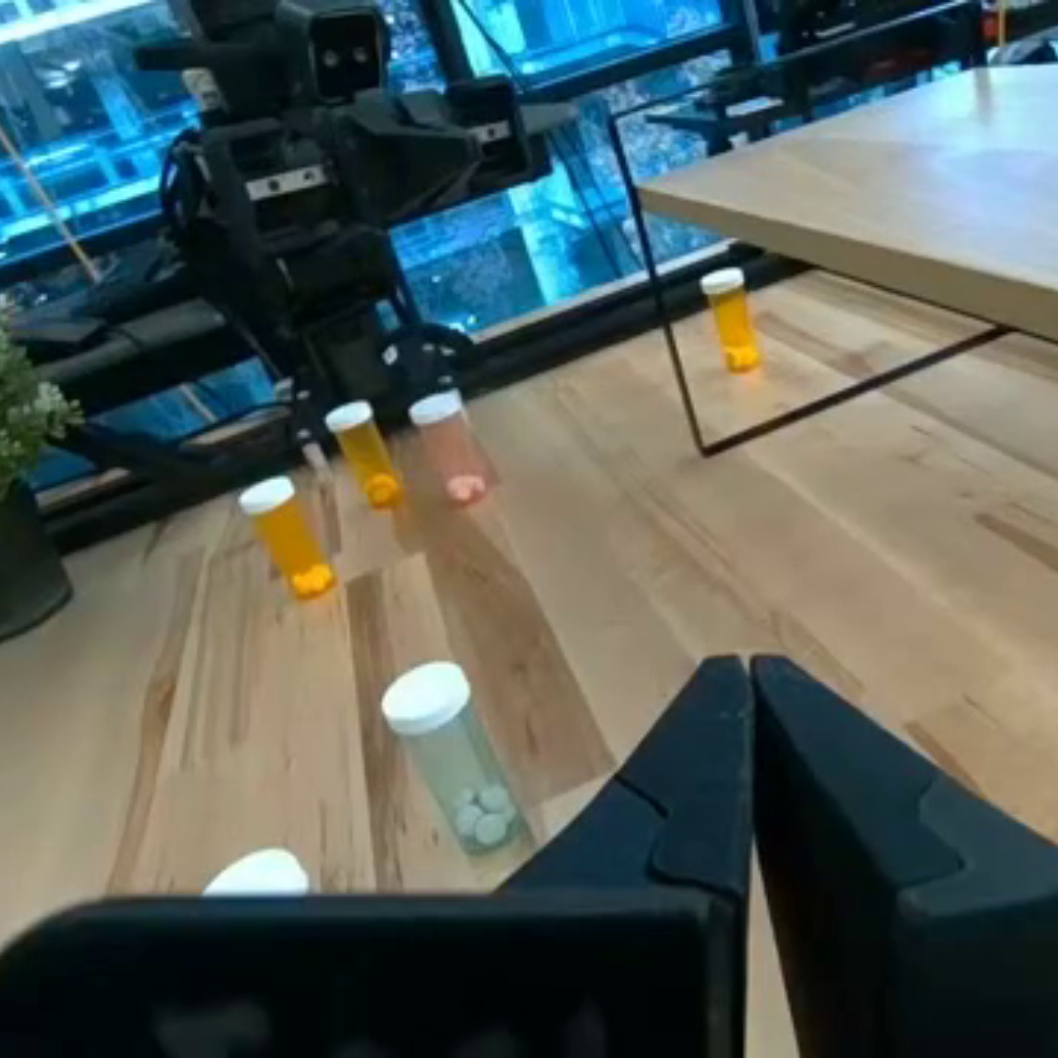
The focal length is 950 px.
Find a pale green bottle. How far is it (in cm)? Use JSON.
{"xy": [439, 747], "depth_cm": 28.8}
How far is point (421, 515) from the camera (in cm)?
55.5
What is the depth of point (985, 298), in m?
0.225
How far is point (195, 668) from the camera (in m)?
0.469
